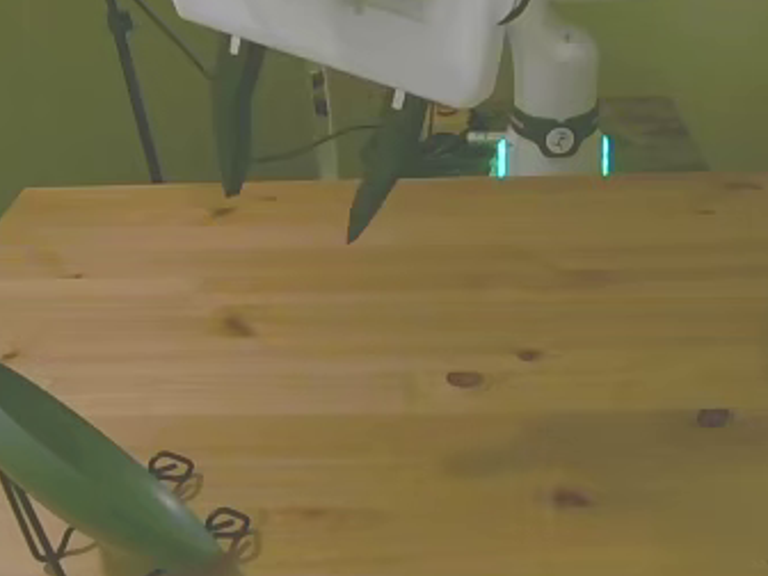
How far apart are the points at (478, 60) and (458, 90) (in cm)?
1.9
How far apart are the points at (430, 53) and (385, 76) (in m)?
0.030
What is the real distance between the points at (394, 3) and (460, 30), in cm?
4.1
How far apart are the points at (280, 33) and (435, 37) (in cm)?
9.3
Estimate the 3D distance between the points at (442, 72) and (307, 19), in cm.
8.4
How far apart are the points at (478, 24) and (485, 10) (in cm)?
0.8
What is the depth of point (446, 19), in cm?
46.3
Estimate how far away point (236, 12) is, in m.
0.506
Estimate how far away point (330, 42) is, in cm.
48.9
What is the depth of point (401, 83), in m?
0.481
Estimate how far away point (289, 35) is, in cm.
49.7
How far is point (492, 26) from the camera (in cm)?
46.3
